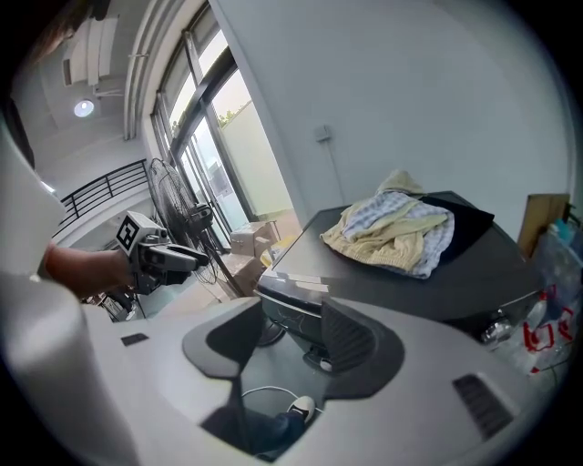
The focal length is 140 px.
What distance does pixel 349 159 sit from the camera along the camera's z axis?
70.2cm

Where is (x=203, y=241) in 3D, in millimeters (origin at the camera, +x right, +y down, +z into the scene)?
(-546, 63, 761)

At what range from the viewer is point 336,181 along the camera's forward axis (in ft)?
2.633

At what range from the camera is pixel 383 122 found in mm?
512

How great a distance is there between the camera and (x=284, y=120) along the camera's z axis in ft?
2.471

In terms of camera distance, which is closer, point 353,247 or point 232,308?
point 232,308

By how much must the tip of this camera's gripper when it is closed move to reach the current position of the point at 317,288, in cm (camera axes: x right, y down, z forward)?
(5.5, 5.6, 14.5)

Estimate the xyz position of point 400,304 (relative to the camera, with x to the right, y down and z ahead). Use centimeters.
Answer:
(15.5, 10.5, 15.4)

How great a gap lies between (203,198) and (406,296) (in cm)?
292.8

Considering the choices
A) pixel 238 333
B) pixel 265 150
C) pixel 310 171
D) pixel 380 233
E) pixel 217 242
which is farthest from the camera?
pixel 217 242

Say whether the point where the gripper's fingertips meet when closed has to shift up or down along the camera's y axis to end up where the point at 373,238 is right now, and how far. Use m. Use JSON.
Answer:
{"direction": "up", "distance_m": 0.040}

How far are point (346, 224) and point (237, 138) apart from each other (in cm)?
167.4

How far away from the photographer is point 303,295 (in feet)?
0.812

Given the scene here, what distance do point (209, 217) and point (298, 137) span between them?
0.745 metres

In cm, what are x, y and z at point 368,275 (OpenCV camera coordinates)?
(14.0, 8.1, 22.8)

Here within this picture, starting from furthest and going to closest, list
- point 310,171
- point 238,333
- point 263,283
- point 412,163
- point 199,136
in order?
1. point 199,136
2. point 310,171
3. point 412,163
4. point 263,283
5. point 238,333

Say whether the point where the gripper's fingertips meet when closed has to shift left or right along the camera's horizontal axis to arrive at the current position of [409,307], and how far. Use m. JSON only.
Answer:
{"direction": "right", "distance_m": 0.171}

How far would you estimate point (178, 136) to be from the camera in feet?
5.772

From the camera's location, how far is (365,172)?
68.9 centimetres

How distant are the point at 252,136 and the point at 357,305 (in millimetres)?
1647

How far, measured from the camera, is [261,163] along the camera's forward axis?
1378 mm

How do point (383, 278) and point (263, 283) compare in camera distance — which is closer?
point (383, 278)

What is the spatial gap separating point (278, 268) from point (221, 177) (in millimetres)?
1955

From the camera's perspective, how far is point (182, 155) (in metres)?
2.105

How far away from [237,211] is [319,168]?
1.567 m

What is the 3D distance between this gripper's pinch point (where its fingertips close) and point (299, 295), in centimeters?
16.2
